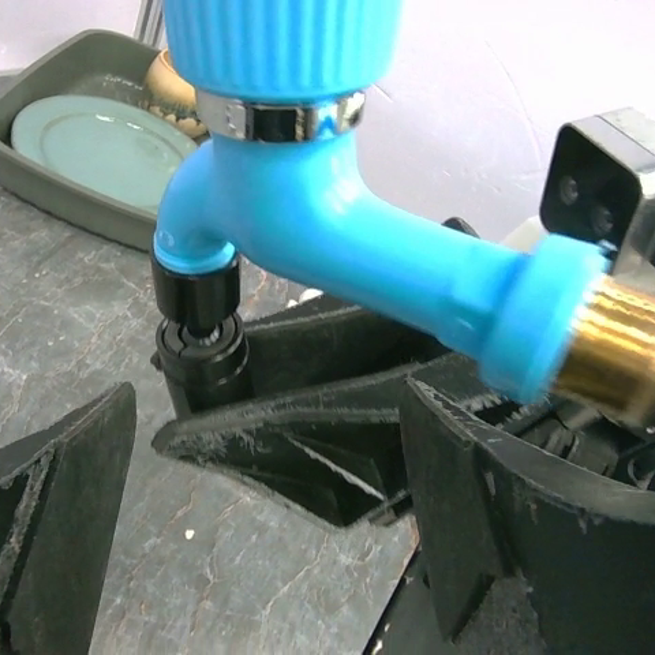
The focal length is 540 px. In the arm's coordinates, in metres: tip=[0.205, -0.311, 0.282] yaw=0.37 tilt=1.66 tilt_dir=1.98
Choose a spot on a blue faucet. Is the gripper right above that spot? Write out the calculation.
Blue faucet: at (273, 191)
Where the gripper would land: (242, 434)
Gap right in the picture ≈ -0.026 m (measured in the arm's xy plane; from this camera angle, the point appears right of the landing spot)
Gap up in the picture ≈ -0.012 m (measured in the arm's xy plane; from this camera angle, the point appears above the landing spot)
Picture right, in the arm's axes = (cos(yaw), sin(yaw)) = (cos(0.37), sin(0.37)) = (0.932, 0.362)
Picture up, in the arm's axes = (-sin(yaw), cos(yaw)) = (-0.362, 0.932)
Move = gap right · picture right + gap up · picture up = -0.026 · (0.932, 0.362) + (-0.012) · (-0.362, 0.932) = (-0.020, -0.021) m
New position = tip + move = (0.205, -0.311) + (-0.020, -0.021) = (0.185, -0.332) m
Distance to move = √((-0.020)² + (-0.021)²) = 0.029 m
Lined up (within 0.02 m)? 0.029 ≥ 0.02, so no
